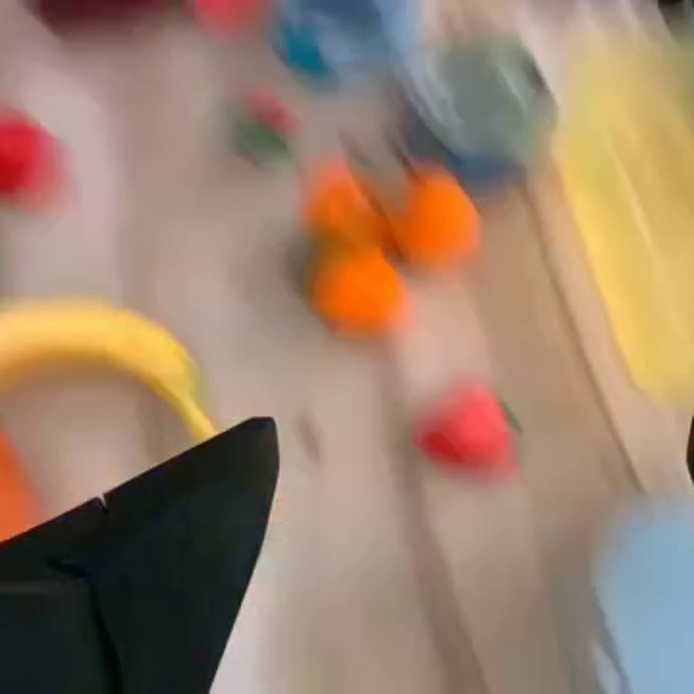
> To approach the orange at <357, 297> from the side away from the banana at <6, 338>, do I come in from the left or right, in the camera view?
Right
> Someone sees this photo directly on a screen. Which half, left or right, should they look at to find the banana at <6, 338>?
Left
